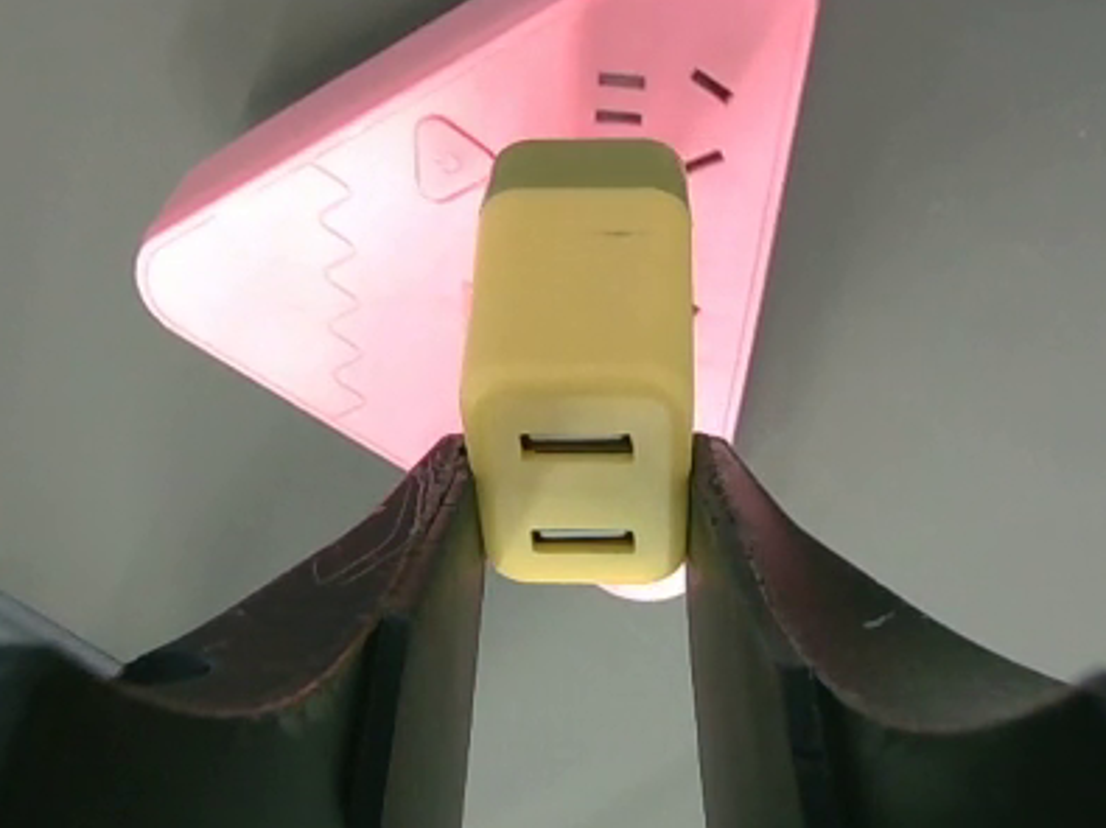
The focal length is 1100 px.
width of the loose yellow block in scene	2.6cm
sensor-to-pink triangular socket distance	19.0cm
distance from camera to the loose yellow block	12.2cm
